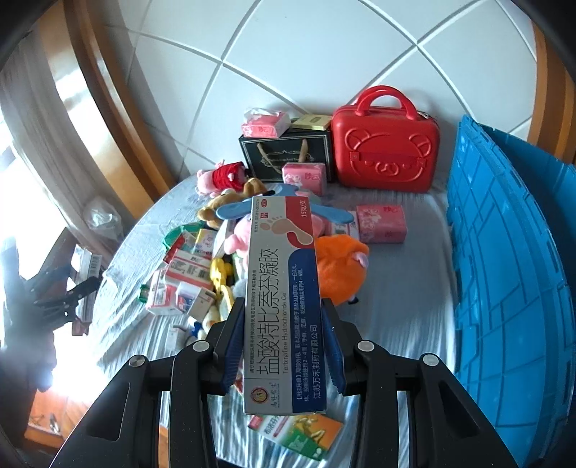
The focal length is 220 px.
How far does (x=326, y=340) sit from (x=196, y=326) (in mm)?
352

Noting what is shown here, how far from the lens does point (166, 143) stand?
0.847m

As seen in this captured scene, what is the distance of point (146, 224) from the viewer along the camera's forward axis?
0.780 metres

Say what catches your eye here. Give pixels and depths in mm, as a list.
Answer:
- foot-gel box [283, 299]: 111 mm

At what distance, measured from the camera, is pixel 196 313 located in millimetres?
374

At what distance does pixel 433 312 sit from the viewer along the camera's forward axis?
1.204 ft

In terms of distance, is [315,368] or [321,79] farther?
[321,79]

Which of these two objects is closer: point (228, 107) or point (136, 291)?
point (136, 291)

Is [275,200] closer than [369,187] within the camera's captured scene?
Yes

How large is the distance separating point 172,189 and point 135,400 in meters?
1.019

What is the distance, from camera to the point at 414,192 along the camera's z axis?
0.574 meters

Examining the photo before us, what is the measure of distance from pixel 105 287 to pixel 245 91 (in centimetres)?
85.3

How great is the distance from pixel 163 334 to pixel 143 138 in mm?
800

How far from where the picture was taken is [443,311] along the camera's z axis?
14.21 inches

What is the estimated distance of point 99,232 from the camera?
1.174 meters

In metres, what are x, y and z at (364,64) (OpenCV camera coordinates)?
(0.229, -0.520, 0.444)

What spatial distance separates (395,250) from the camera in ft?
1.575

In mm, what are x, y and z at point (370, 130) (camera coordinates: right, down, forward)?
(214, -287, 464)
